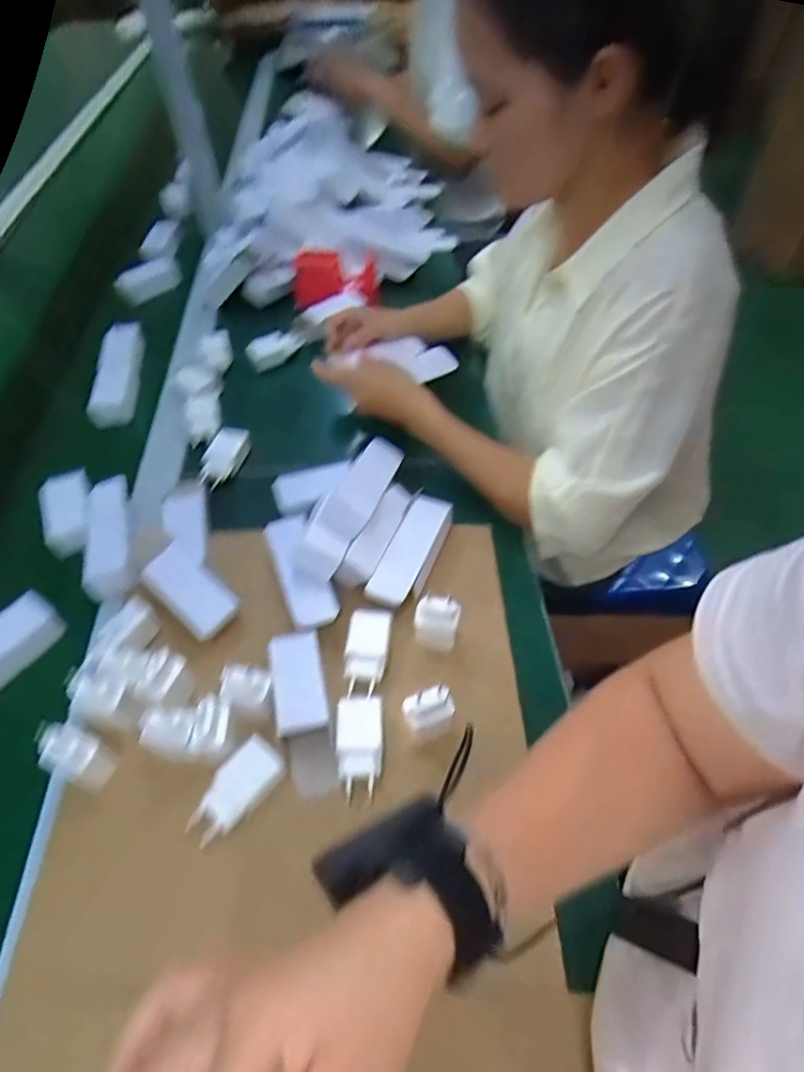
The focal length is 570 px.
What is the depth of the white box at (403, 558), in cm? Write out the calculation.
Edge pixels: (443, 500), (384, 607)
Actual span ~ 12.5 cm
Span in pixels = sqrt((443 - 384)**2 + (607 - 500)**2) = 122 px
Distance = focal length * actual span / span in pixels = 570 * 12.5 / 122 = 58.4 cm
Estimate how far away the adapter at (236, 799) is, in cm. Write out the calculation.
Edge pixels: (272, 746), (186, 832)
Actual span ~ 9.7 cm
Span in pixels = sqrt((272 - 186)**2 + (832 - 746)**2) = 122 px
Distance = focal length * actual span / span in pixels = 570 * 9.7 / 122 = 45.3 cm
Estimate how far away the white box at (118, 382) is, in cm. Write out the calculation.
Edge pixels: (130, 322), (106, 428)
Actual span ~ 15.7 cm
Span in pixels = sqrt((130 - 106)**2 + (428 - 322)**2) = 109 px
Distance = focal length * actual span / span in pixels = 570 * 15.7 / 109 = 82.1 cm
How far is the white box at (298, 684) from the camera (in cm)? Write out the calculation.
Edge pixels: (292, 634), (304, 734)
Actual span ~ 8.9 cm
Span in pixels = sqrt((304 - 292)**2 + (734 - 634)**2) = 101 px
Distance = focal length * actual span / span in pixels = 570 * 8.9 / 101 = 50.2 cm
